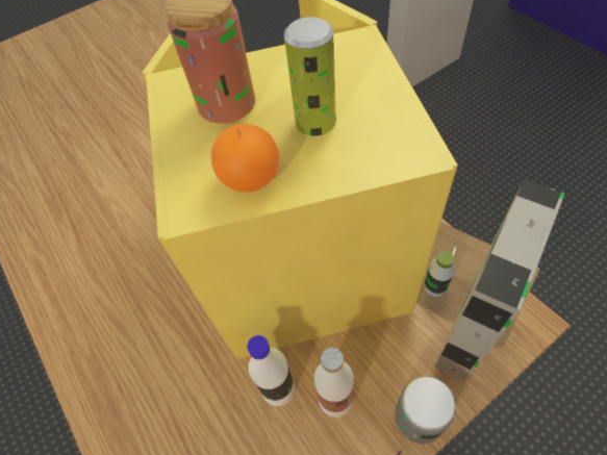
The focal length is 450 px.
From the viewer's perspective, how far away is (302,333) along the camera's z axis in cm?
83.4

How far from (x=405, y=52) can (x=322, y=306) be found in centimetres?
160.8

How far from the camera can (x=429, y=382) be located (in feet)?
2.29

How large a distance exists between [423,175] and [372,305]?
341 mm

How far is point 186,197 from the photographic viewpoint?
0.54 meters

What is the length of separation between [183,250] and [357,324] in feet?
1.44

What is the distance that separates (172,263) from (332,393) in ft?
1.61

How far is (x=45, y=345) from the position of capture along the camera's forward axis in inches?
35.74

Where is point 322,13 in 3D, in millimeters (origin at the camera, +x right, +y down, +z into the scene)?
(32, -364, 776)

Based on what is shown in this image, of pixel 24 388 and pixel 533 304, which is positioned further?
pixel 24 388

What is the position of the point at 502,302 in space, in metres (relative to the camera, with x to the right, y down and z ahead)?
(0.242, 0.092, 0.549)

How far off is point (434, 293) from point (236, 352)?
1.301 ft

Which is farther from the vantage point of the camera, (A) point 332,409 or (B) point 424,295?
(B) point 424,295

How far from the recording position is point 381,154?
555 mm

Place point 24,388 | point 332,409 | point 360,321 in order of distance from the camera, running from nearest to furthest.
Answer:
point 332,409
point 360,321
point 24,388

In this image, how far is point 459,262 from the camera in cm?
93.4

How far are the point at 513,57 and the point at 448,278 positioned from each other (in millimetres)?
1919

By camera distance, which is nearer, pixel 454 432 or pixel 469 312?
pixel 469 312

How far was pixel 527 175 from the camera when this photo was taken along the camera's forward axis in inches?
73.81

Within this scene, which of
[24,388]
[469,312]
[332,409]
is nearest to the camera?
[469,312]

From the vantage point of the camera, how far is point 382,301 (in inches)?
31.58

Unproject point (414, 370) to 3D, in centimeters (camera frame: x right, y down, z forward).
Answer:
(20.3, 26.0, 82.0)

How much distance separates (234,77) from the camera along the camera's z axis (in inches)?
21.77
